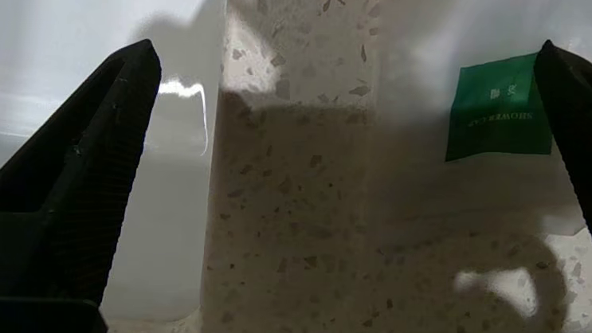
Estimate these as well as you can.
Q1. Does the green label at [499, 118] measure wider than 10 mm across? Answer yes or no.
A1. Yes

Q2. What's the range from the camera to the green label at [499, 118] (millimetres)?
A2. 131 mm

